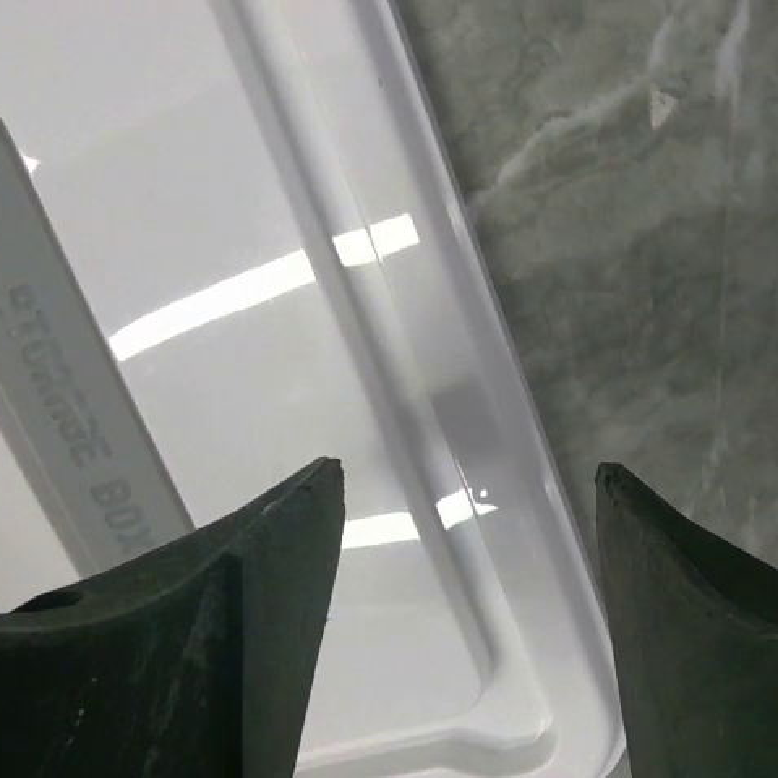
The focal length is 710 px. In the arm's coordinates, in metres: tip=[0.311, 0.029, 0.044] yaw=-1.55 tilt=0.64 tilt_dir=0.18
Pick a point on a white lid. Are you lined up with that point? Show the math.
White lid: pixel (221, 130)
Spot straight below the gripper: (479, 446)
Gap right in the image ≈ -0.057 m
Gap up in the image ≈ 0.072 m
Image right, in the arm's axes = (cos(yaw), sin(yaw)) = (cos(-1.55), sin(-1.55)) = (0.021, -1.000)
Image up, in the arm's axes = (-sin(yaw), cos(yaw)) = (1.000, 0.021)
Move = gap right × image right + gap up × image up = -0.057 × (0.021, -1.000) + 0.072 × (1.000, 0.021) = (0.071, 0.059) m
Target = tip + move = (0.311, 0.029) + (0.071, 0.059) = (0.382, 0.088) m
Length of the move = √(0.071² + 0.059²) = 0.092 m
Lined up (within 0.02 m)? 0.092 ≥ 0.02, so no
